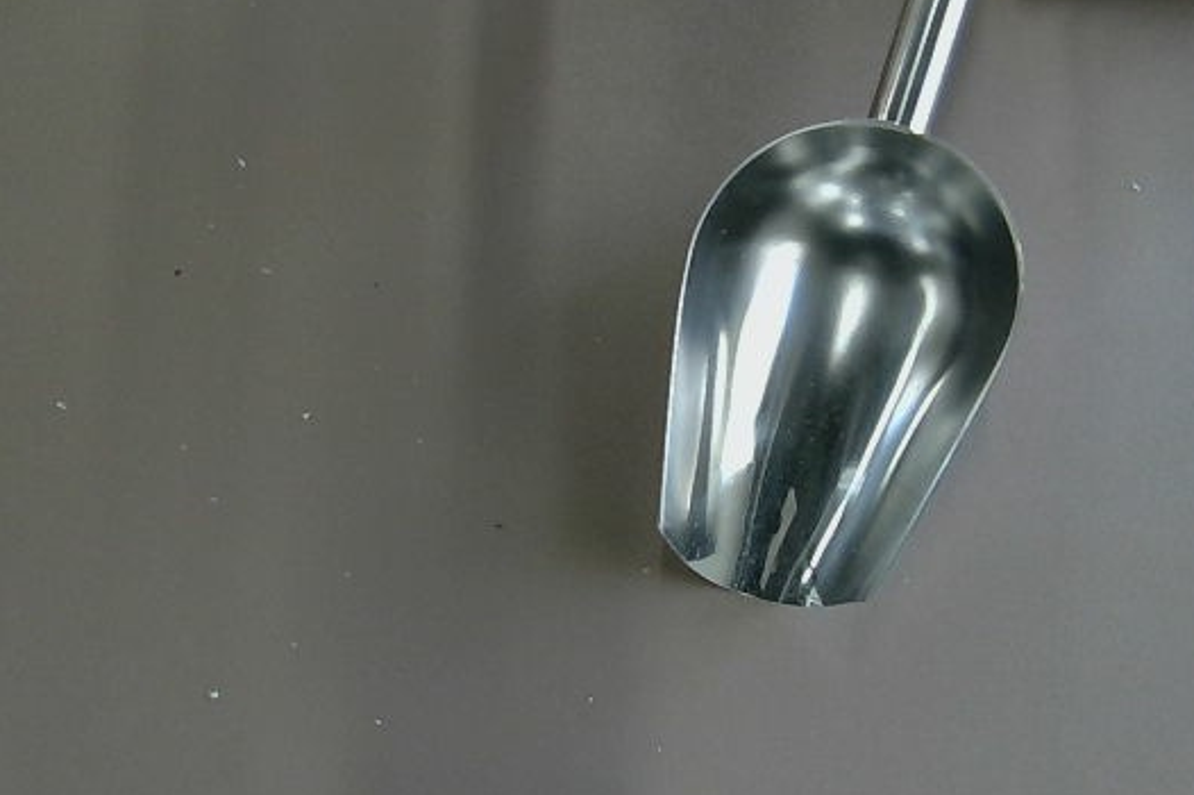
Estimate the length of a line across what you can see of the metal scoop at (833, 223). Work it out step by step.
Real span ≈ 9.0 cm
Edge pixels: (723, 186), (1018, 285)
Span in pixels = √((1018 − 723)² + (285 − 186)²) = 311 px
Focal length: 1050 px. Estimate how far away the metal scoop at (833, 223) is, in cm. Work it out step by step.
Depth = focal length × real span ÷ span in pixels = 1050 × 9.0 ÷ 311 = 30.4 cm
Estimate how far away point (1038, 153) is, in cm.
34.6
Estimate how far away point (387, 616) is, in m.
0.343
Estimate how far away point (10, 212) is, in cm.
36.6
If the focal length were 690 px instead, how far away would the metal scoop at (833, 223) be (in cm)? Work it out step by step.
Depth = focal length × real span ÷ span in pixels = 690 × 9.0 ÷ 311 = 20.0 cm
